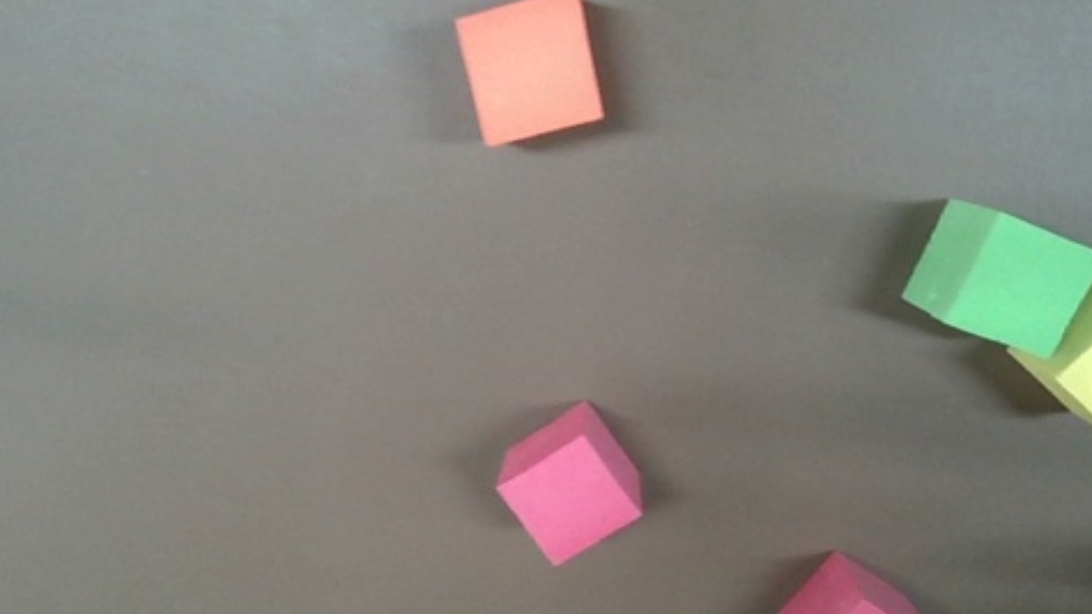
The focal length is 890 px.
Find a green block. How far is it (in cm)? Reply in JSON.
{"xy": [1005, 279], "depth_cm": 44.5}
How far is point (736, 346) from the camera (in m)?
0.528
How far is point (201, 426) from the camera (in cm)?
57.2
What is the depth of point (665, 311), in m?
0.525
